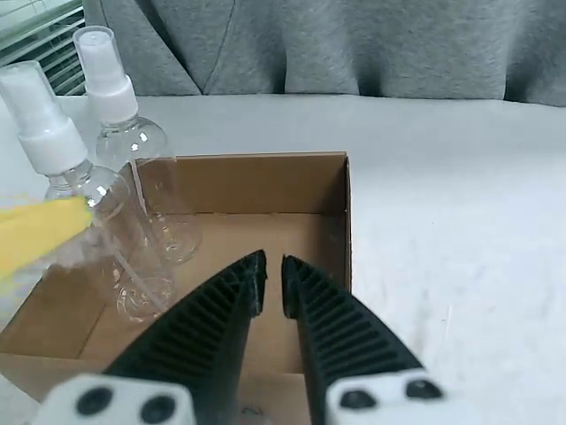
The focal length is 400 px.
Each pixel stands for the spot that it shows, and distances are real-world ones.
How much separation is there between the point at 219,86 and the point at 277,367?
33.4 centimetres

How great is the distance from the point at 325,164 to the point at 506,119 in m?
0.21

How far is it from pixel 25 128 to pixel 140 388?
0.481 ft

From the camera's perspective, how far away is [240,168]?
0.886 feet

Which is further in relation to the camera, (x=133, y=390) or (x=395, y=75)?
(x=395, y=75)

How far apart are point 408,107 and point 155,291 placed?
0.29m

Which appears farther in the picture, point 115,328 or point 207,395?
point 115,328

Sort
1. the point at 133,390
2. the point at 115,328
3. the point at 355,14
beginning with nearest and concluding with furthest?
the point at 133,390, the point at 115,328, the point at 355,14

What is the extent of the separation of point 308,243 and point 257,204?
0.05 m

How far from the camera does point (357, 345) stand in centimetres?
9.2

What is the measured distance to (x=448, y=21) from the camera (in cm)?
33.6

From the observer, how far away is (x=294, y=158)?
259 millimetres

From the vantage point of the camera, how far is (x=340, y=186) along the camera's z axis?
0.27m

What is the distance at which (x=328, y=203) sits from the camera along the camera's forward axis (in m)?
0.28

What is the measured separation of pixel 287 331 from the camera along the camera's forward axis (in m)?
0.23

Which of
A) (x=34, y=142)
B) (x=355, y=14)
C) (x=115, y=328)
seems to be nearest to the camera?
(x=34, y=142)

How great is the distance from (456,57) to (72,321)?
1.187 feet

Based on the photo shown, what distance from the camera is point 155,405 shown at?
2.85 inches

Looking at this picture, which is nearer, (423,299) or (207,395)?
(207,395)

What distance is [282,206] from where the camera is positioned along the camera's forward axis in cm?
29.0

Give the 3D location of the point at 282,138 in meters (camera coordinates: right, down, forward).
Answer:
(-0.009, -0.071, 0.380)

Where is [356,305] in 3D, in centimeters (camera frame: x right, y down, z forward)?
(1.8, 2.5, 10.9)

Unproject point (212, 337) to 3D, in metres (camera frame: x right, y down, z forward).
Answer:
(-0.019, 0.030, 0.096)
